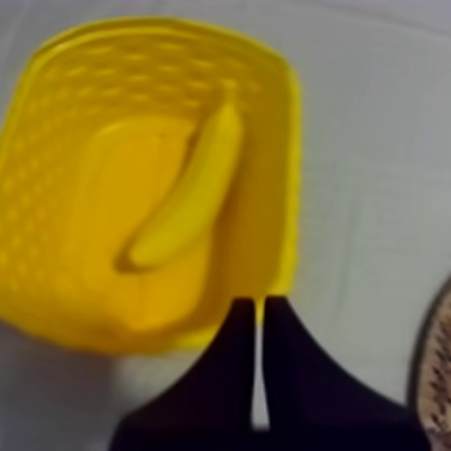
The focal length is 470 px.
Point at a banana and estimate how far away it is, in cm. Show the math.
Pixel: (194, 182)
Endpoints: (152, 267), (240, 119)
Apparent size = √((240 − 152)² + (267 − 119)²) = 172 px
True size ≈ 14.0 cm
Distance from the camera = focal length × true size / apparent size = 470 × 14.0 / 172 = 38.3 cm
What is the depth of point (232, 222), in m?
0.371
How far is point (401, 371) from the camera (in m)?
0.359
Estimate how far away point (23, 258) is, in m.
0.288
